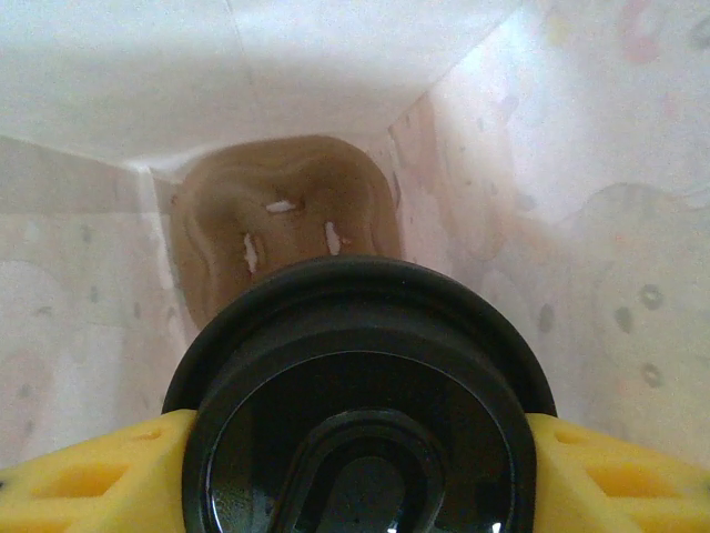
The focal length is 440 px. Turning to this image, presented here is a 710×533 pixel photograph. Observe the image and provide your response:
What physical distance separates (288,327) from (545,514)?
57mm

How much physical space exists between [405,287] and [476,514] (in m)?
0.045

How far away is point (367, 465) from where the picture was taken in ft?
0.263

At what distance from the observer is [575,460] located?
0.070 m

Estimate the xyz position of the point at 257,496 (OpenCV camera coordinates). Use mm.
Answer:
(-18, 42, 81)

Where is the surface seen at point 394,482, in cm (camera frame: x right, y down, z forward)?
(0.7, 3.9, 8.1)

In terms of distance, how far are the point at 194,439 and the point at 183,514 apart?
18 millimetres

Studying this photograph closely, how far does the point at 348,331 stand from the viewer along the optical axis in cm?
7.7

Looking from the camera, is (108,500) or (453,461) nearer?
(108,500)

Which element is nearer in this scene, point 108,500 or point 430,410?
point 108,500

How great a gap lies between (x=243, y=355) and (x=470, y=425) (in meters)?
0.044

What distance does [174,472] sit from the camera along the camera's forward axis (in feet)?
0.260

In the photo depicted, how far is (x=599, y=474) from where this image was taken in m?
0.068

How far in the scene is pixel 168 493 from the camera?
7.7 cm

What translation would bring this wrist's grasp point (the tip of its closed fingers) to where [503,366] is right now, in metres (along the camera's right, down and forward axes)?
(0.031, -0.015, 0.001)

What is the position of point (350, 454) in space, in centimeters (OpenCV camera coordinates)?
(-0.1, 3.4, 8.0)

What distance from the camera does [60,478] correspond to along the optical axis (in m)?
0.069

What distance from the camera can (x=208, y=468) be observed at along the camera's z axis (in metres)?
0.079

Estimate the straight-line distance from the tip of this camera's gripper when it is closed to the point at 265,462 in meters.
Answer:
0.021

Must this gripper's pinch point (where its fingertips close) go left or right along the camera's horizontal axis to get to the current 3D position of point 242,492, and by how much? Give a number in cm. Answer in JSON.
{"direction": "left", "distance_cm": 2.1}

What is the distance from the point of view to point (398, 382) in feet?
0.263
